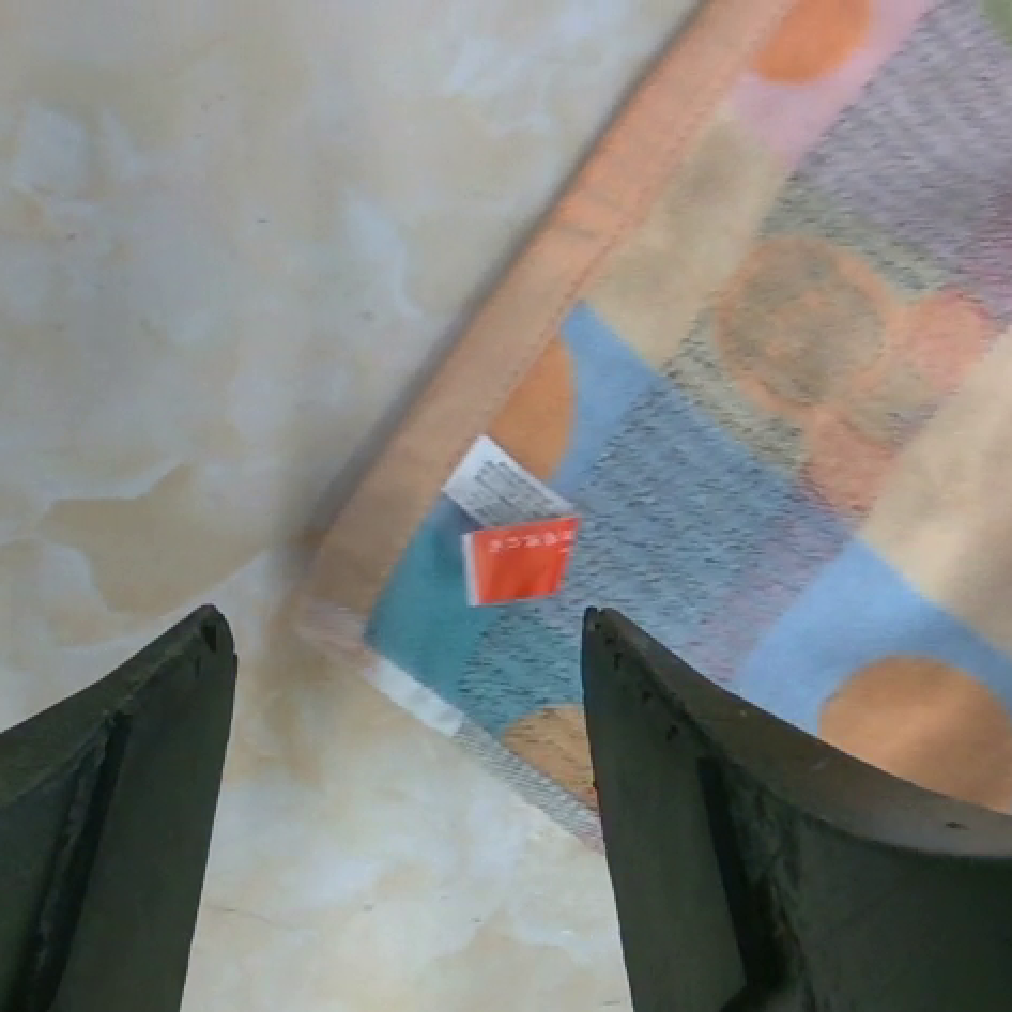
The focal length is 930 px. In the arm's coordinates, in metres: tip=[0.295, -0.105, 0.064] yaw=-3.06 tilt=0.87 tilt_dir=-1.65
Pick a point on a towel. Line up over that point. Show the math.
Towel: pixel (871, 362)
Where the gripper would land: (361, 599)
Gap right in the image ≈ 0.120 m
Gap up in the image ≈ 0.054 m
Image right, in the arm's axes = (cos(yaw), sin(yaw)) = (cos(-3.06), sin(-3.06)) = (-0.997, -0.082)
Image up, in the arm's axes = (-sin(yaw), cos(yaw)) = (0.082, -0.997)
Move = gap right * image right + gap up * image up = 0.120 * (-0.997, -0.082) + 0.054 * (0.082, -0.997) = (-0.115, -0.064) m
Goal = tip + move = (0.295, -0.105) + (-0.115, -0.064) = (0.180, -0.169) m
Distance to move = sqrt((-0.115)^2 + (-0.064)^2) = 0.132 m
Lined up before moving (within 0.02 m)? 0.132 >= 0.02, so no
